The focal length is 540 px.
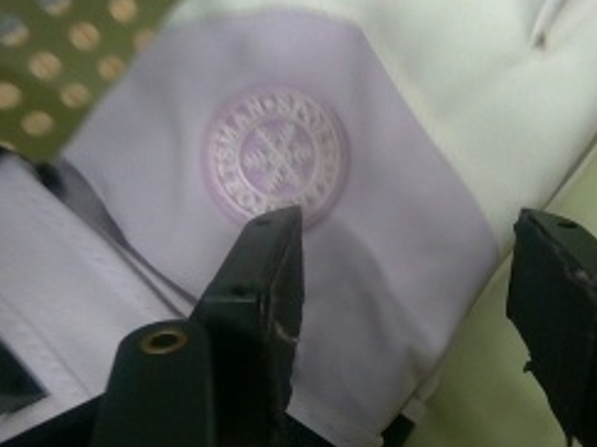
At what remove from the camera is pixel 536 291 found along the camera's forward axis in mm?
84

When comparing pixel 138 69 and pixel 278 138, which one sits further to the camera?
pixel 138 69

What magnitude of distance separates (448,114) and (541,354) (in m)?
0.05

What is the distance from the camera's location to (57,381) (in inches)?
4.01

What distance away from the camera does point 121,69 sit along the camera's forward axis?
19.1 centimetres

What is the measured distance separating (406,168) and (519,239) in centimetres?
2.7

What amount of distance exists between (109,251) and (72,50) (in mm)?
96

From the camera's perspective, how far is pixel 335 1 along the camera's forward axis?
4.52 inches

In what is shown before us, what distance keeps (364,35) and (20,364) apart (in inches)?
3.76

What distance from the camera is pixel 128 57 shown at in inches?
7.47

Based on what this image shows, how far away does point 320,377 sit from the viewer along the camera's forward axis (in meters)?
0.10

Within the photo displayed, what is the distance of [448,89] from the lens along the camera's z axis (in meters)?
0.11

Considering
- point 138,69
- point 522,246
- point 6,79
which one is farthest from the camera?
point 6,79

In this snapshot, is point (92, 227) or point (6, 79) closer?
point (92, 227)

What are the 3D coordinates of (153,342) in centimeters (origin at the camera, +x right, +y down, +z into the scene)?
(-1.8, 1.5, 6.8)

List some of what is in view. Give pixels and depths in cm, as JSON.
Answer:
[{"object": "round emblem", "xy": [281, 155], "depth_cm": 10.9}, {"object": "cuff", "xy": [20, 266], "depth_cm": 10.9}]

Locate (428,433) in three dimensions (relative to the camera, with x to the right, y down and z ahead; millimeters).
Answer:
(37, 60, 149)

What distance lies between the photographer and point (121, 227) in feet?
0.37
